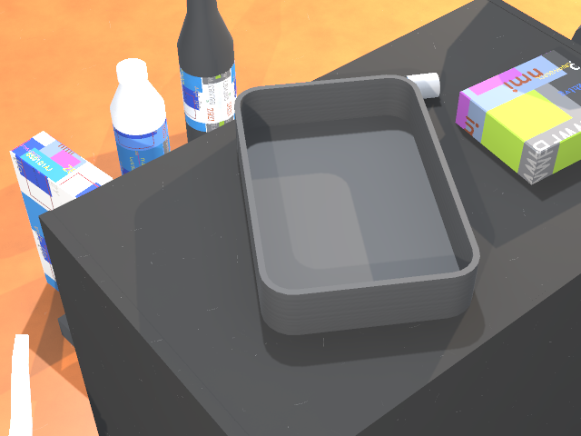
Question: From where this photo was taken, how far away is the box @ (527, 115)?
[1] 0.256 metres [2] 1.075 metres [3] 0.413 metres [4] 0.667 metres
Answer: 4

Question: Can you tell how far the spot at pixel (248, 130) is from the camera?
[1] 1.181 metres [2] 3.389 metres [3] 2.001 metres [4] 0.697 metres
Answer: 4

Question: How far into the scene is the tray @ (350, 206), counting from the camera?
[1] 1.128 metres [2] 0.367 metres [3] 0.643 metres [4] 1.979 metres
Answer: 3

